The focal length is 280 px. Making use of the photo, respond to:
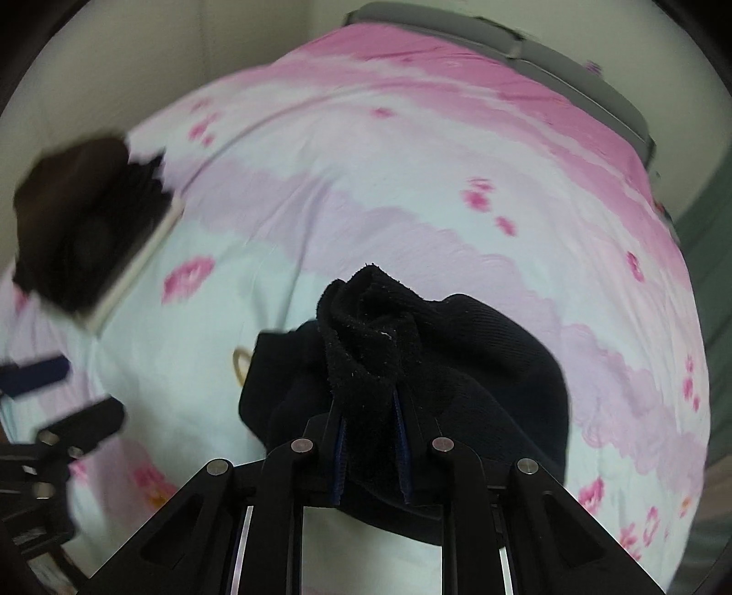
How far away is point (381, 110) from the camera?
450 mm

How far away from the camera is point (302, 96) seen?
0.487 metres

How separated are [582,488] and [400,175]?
0.475 metres

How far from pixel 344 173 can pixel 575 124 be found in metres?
1.008

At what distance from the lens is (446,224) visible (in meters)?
0.320

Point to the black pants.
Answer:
[457,366]

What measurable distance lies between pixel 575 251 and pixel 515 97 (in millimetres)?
748

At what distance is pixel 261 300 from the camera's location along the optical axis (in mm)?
263

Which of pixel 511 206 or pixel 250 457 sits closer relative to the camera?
pixel 250 457

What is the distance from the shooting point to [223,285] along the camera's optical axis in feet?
0.865

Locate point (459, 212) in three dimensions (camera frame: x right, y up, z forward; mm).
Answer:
(113, 130, 330)

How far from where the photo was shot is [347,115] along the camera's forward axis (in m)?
0.418

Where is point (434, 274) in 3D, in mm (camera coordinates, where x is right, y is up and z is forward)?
(69, 43, 296)

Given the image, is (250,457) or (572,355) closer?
(250,457)

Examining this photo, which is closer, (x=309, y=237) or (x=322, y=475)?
(x=322, y=475)

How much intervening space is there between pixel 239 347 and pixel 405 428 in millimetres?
214

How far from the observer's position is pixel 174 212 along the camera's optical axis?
33.1cm

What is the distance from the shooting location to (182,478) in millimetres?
193
